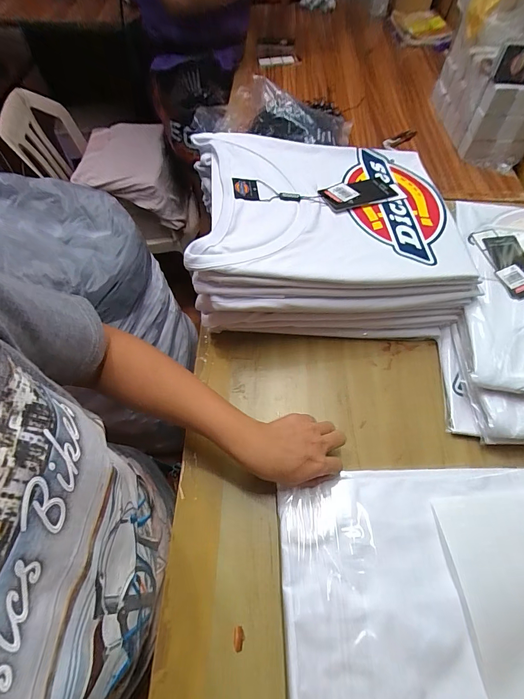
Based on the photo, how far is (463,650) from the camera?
315mm

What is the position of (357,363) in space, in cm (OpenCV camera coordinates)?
(13.0, 1.9, 47.6)

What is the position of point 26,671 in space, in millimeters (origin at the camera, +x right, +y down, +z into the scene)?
(-118, 161, 175)

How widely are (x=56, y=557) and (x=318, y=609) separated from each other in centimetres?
24.1

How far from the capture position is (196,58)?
3.026ft

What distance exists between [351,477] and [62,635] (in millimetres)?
289

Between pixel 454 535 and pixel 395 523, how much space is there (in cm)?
6.1

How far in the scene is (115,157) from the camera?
3.684 feet

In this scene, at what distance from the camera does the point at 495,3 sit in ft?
2.03

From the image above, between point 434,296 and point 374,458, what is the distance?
22.0cm

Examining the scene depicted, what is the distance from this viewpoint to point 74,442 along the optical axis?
220 mm

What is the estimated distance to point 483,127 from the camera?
686 millimetres

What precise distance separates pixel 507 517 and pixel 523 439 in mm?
87

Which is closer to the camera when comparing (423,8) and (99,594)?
(99,594)

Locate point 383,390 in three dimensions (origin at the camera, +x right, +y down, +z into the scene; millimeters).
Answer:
(158, 54, 456)

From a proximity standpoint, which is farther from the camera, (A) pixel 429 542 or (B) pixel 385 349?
(B) pixel 385 349

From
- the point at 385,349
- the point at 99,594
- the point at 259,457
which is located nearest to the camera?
the point at 99,594

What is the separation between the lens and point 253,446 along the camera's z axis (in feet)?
1.14

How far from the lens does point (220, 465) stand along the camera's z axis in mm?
414

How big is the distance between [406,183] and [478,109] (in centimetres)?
33.1

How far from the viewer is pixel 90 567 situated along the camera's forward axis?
0.728 ft

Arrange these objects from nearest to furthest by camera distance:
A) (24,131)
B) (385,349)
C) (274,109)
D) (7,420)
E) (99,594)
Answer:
(7,420) → (99,594) → (385,349) → (274,109) → (24,131)
